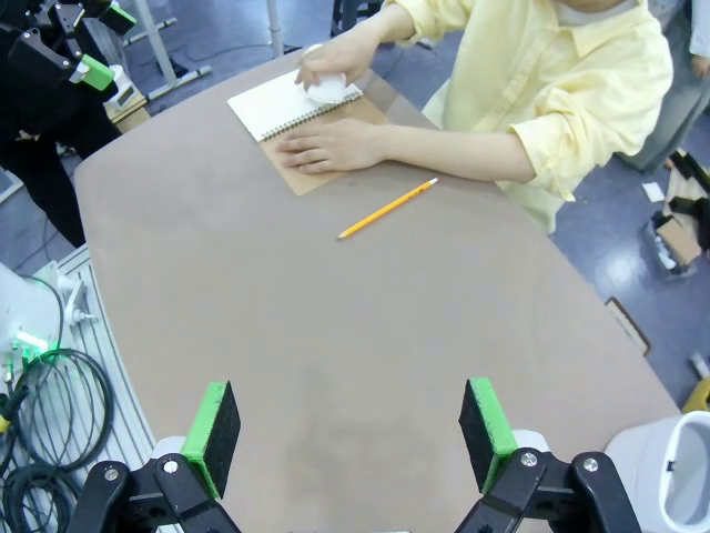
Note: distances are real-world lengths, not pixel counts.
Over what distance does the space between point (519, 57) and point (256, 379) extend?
1.942 feet

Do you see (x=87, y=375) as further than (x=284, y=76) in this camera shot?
No

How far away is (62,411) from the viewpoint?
1.851 ft

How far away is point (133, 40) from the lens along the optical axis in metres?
2.401

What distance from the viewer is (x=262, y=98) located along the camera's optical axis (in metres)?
0.673

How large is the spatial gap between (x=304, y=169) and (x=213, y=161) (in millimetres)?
159

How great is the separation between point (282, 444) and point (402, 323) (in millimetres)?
203

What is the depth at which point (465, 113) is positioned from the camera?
67.3cm

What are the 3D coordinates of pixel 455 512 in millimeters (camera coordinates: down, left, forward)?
(264, -112, 389)

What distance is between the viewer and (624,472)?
13.29 inches

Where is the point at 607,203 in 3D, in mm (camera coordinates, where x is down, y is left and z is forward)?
(-351, -1208, 1648)

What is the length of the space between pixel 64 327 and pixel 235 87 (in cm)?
56.7

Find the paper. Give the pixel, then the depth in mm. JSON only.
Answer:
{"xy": [328, 88], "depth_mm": 646}

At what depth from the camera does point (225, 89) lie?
0.695m

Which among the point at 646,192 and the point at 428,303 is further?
the point at 646,192

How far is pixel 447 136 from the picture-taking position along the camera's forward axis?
54.9cm

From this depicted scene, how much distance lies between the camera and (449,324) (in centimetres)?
48.8

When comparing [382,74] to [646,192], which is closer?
[646,192]
